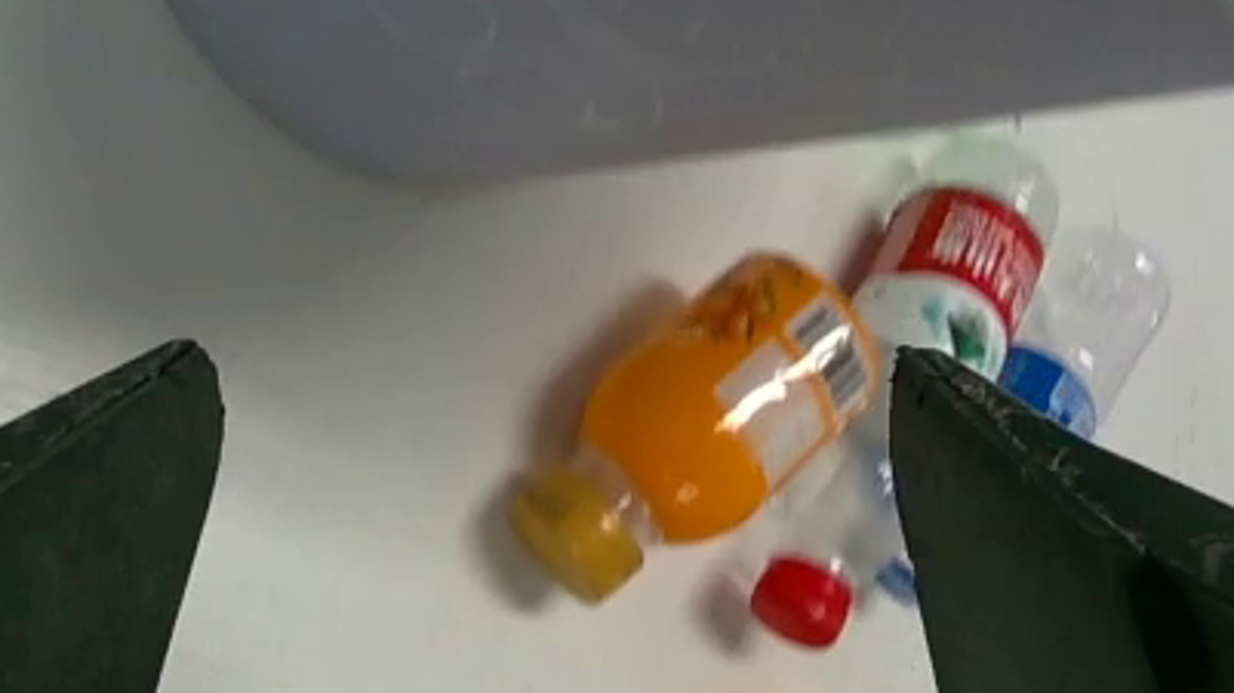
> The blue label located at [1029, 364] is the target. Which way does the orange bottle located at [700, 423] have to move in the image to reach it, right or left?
Right
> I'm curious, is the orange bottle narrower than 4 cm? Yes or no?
No
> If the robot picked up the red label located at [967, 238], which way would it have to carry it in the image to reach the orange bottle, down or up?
Down
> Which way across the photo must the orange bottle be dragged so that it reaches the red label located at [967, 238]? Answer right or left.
Right
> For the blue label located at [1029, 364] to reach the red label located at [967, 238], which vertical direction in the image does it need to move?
Up
